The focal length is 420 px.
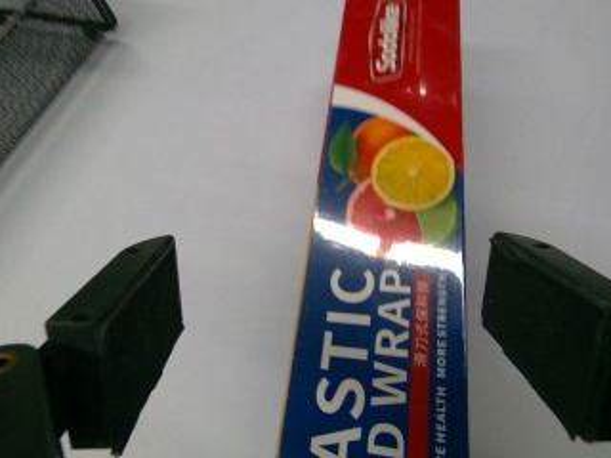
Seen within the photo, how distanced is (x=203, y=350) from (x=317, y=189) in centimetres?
9.5

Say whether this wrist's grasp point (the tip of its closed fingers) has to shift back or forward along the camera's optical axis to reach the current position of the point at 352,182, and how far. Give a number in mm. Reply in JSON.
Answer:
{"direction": "forward", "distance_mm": 38}

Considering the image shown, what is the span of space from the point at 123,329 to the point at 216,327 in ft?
0.425

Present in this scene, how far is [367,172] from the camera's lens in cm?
15.1

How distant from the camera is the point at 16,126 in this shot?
0.259 meters

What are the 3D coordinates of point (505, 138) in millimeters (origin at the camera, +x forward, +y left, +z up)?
(210, -100, 46)

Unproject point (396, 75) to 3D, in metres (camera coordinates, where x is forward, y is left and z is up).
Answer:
(0.170, -0.037, 0.063)

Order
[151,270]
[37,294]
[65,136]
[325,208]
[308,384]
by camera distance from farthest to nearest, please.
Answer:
[65,136], [37,294], [325,208], [308,384], [151,270]

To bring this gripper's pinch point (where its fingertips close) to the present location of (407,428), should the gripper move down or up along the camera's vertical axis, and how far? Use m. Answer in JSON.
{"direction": "down", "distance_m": 0.047}

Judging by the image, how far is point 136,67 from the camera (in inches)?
11.31

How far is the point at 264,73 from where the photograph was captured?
0.261 metres

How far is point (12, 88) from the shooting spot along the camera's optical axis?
247mm

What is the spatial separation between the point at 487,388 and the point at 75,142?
0.272 meters

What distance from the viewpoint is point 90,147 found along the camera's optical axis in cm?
26.1

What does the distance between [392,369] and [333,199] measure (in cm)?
6.1

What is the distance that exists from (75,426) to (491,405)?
5.97 inches

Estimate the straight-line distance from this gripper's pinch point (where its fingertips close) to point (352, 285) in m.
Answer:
0.024

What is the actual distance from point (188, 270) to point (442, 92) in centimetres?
14.3

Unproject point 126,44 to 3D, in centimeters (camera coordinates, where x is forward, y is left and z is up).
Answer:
(30.0, 13.1, 13.5)

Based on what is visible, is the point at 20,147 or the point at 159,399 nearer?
the point at 159,399

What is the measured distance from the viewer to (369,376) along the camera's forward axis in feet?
0.389

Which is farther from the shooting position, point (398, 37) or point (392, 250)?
point (398, 37)

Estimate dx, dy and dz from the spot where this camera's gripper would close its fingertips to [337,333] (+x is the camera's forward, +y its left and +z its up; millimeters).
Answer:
(13, -3, -25)

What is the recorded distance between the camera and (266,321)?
19.0 cm

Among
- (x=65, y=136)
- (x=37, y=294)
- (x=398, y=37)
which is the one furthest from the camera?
(x=65, y=136)

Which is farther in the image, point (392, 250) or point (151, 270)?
point (392, 250)

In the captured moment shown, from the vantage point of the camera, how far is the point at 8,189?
258mm
